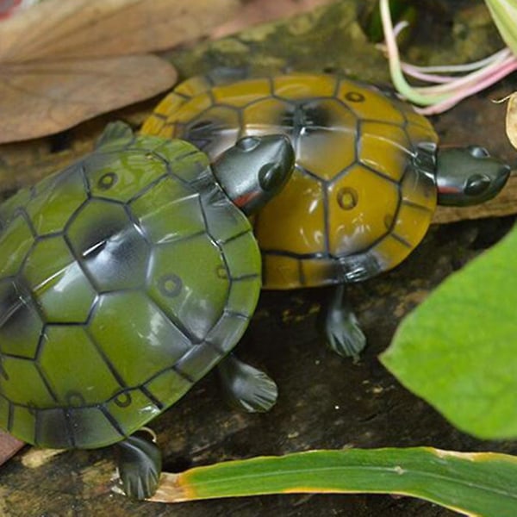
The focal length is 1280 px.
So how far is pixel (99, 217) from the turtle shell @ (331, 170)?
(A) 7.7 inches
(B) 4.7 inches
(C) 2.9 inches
C
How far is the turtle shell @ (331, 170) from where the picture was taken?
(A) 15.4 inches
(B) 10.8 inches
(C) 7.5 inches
A
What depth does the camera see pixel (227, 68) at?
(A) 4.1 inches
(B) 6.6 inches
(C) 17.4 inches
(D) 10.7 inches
C
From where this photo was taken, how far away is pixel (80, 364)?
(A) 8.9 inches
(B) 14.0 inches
B
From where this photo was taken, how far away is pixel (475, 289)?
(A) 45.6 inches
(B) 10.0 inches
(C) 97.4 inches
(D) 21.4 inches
B
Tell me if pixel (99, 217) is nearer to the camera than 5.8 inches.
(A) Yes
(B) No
B
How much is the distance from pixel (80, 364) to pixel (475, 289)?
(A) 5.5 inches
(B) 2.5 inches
A
